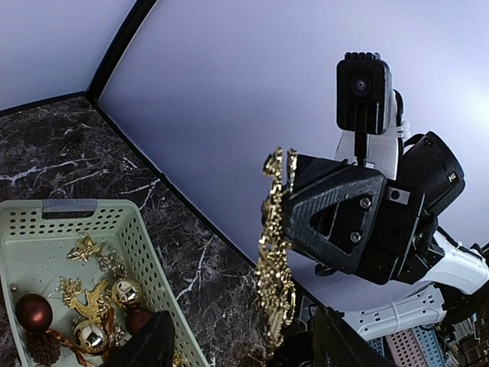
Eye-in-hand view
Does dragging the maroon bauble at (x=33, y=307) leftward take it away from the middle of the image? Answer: yes
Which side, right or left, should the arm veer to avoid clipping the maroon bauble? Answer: right
